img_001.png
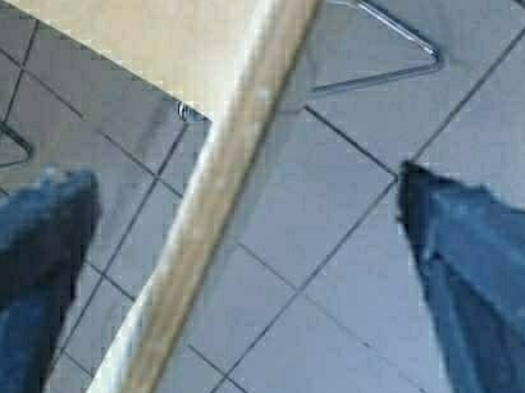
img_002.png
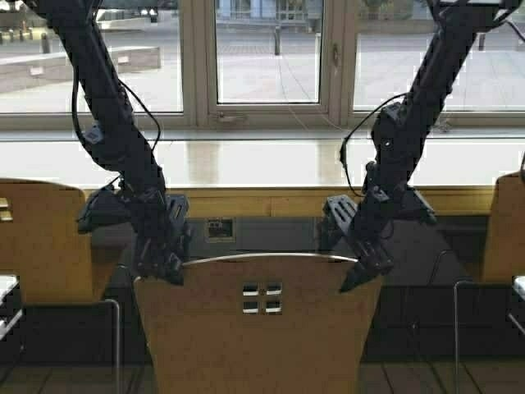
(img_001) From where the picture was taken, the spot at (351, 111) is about 1041 mm away.
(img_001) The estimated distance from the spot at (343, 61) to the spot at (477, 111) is 169 mm.
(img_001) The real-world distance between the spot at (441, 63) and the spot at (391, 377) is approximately 520 mm.
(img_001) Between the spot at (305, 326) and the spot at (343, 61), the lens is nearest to the spot at (343, 61).
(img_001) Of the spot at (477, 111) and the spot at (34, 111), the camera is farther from the spot at (34, 111).
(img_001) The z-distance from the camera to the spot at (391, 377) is 1246 mm.
